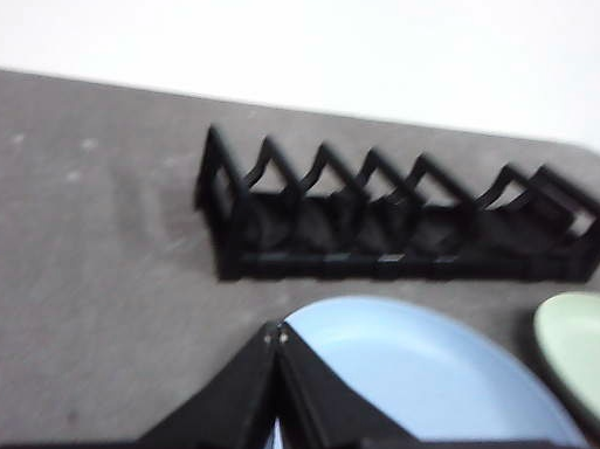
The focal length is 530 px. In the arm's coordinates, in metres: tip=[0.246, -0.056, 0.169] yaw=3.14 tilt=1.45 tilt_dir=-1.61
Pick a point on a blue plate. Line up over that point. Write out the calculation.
Blue plate: pixel (434, 374)
Where the gripper would land: below the picture
Offset right in the picture: about 0.150 m
Offset up in the picture: about 0.174 m
Picture right, in the arm's axes = (cos(yaw), sin(yaw)) = (cos(3.14), sin(3.14)) = (-1.000, 0.002)
Picture up, in the arm's axes = (-sin(yaw), cos(yaw)) = (-0.002, -1.000)
Move = offset right * picture right + offset up * picture up = 0.150 * (-1.000, 0.002) + 0.174 * (-0.002, -1.000) = (-0.150, -0.174) m
New position = tip + move = (0.246, -0.056) + (-0.150, -0.174) = (0.096, -0.230) m
Length of the move = sqrt((-0.150)^2 + (-0.174)^2) = 0.230 m
Lined up before moving (within 0.02 m)? 0.230 >= 0.02, so no
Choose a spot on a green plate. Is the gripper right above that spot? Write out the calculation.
Green plate: pixel (587, 333)
Where the gripper would land: below the picture
Offset right in the picture: about 0.316 m
Offset up in the picture: about 0.265 m
Picture right, in the arm's axes = (cos(yaw), sin(yaw)) = (cos(3.14), sin(3.14)) = (-1.000, 0.002)
Picture up, in the arm's axes = (-sin(yaw), cos(yaw)) = (-0.002, -1.000)
Move = offset right * picture right + offset up * picture up = 0.316 * (-1.000, 0.002) + 0.265 * (-0.002, -1.000) = (-0.317, -0.264) m
New position = tip + move = (0.246, -0.056) + (-0.317, -0.264) = (-0.071, -0.320) m
Length of the move = sqrt((-0.317)^2 + (-0.264)^2) = 0.413 m
Lined up (within 0.02 m)? 0.413 >= 0.02, so no
